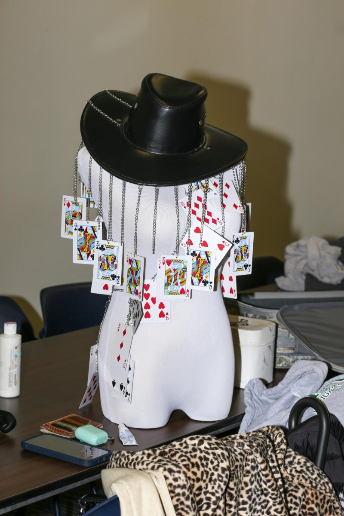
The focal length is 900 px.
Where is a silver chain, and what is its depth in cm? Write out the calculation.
Position in the image: (241, 189)
Edges: (240, 162), (244, 232)
Size in the image = sqrt((244 - 240)^2 + (232 - 162)^2) = 70 px
True size ≈ 14.5 cm
Distance = focal length * true size / size in the image = 900 * 14.5 / 70 = 186.4 cm
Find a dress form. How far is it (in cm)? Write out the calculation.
Position in the image: (170, 345)
Edges: (84, 147), (191, 417)
Size in the image = sqrt((191 - 84)^2 + (417 - 147)^2) = 290 px
True size ≈ 57.2 cm
Distance = focal length * true size / size in the image = 900 * 57.2 / 290 = 177.5 cm
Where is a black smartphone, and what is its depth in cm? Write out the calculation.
Position in the image: (66, 449)
Edges: (23, 440), (108, 458)
Size in the image = sqrt((108 - 23)^2 + (458 - 440)^2) = 87 px
True size ≈ 16.0 cm
Distance = focal length * true size / size in the image = 900 * 16.0 / 87 = 165.5 cm
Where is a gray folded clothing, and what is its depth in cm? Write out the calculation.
Position in the image: (280, 395)
Edges: (238, 430), (325, 364)
Size in the image = sqrt((325 - 238)^2 + (430 - 364)^2) = 109 px
True size ≈ 21.9 cm
Distance = focal length * true size / size in the image = 900 * 21.9 / 109 = 180.8 cm
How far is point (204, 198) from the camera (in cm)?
177.0
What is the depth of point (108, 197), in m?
1.770
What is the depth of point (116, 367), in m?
1.783
